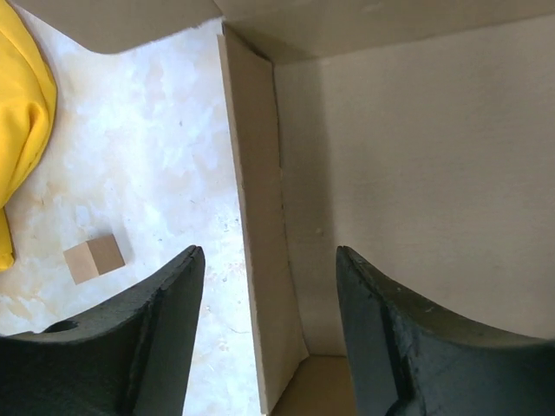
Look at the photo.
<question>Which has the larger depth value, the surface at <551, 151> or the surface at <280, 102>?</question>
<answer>the surface at <280, 102></answer>
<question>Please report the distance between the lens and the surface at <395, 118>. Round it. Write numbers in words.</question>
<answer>twenty centimetres</answer>
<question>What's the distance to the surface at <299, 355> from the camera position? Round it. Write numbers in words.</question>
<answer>twenty-two centimetres</answer>
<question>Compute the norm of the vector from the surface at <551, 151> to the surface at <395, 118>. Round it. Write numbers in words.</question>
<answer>seven centimetres</answer>
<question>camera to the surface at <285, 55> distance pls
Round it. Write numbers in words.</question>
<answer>twenty centimetres</answer>
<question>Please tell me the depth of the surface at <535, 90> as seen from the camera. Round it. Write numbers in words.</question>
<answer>eighteen centimetres</answer>
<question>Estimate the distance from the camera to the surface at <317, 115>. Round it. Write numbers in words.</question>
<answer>twenty-one centimetres</answer>
